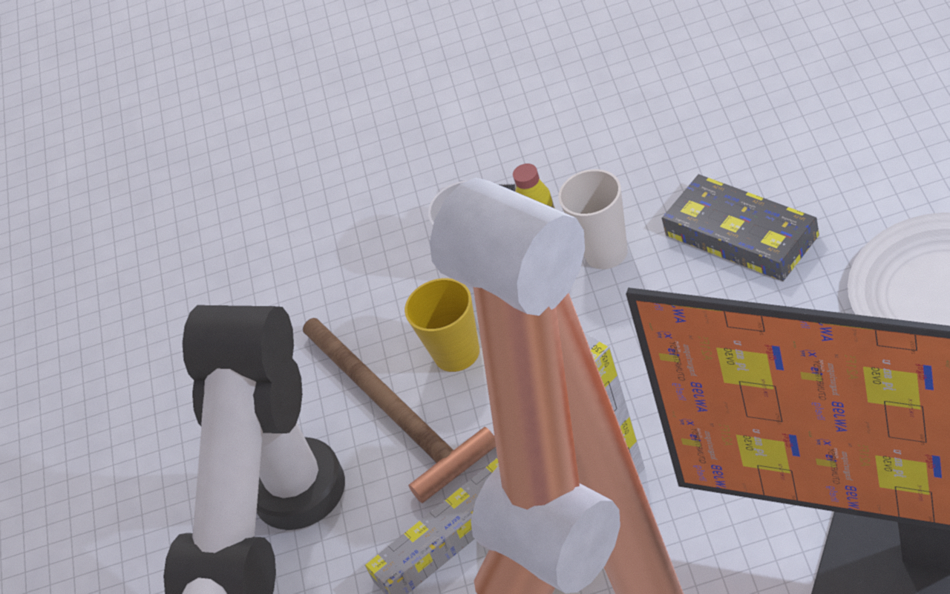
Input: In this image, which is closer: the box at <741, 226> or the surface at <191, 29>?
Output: The box at <741, 226>
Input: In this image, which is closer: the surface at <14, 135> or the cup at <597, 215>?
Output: The cup at <597, 215>
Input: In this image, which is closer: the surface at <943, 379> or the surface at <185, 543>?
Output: The surface at <943, 379>
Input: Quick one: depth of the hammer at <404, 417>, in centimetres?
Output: About 218 centimetres
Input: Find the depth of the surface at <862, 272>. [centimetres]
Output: About 217 centimetres
